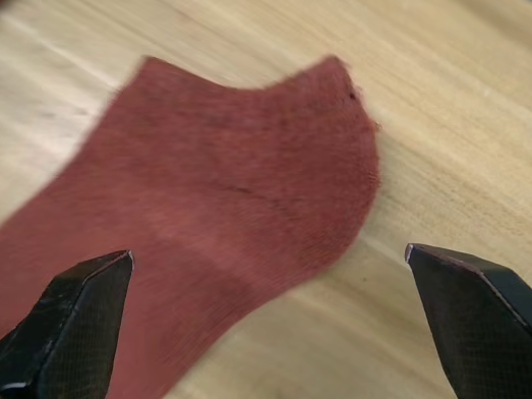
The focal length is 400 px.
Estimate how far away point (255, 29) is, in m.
0.14
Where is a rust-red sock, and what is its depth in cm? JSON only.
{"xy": [187, 229], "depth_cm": 13.7}
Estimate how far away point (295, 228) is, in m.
0.14
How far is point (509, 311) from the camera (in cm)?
6.6
